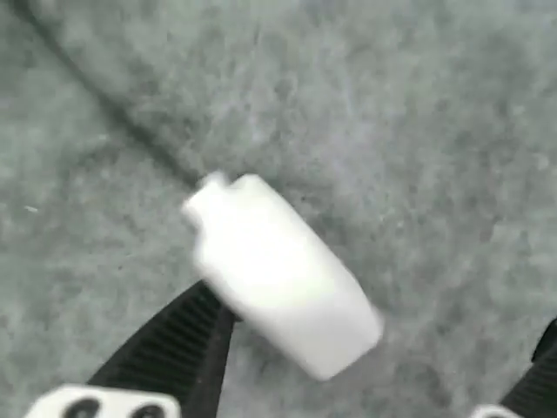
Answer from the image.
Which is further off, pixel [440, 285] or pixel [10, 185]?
pixel [440, 285]
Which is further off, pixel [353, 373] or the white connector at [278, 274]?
pixel [353, 373]
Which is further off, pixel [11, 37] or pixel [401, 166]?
pixel [401, 166]
